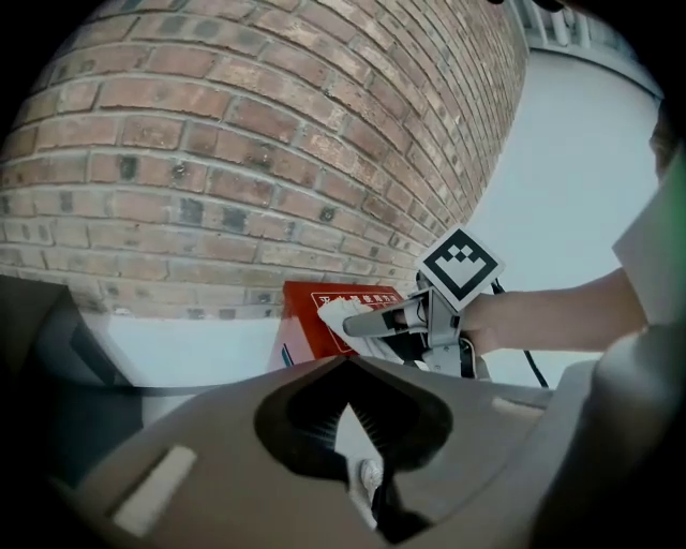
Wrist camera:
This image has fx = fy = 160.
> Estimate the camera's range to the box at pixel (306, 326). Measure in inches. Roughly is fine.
9
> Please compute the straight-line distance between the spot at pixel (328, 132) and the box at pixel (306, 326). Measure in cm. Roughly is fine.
34
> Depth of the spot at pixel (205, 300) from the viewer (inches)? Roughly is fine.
12
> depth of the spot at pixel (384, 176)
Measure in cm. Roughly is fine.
35
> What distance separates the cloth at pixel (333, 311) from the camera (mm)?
227
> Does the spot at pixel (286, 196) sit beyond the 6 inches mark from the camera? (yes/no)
Yes
